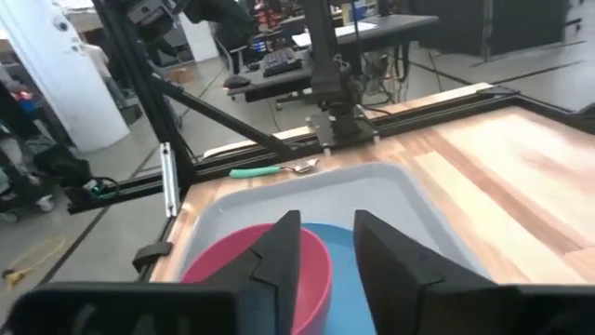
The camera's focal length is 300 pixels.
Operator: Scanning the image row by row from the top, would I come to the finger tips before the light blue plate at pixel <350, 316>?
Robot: yes
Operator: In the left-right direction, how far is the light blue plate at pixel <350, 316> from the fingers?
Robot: 0.041 metres to the right
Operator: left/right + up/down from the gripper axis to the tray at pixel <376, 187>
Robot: 0.117 metres to the right; 0.143 metres down
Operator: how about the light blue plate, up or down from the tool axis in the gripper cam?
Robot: down
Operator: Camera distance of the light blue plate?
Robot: around 0.300 metres
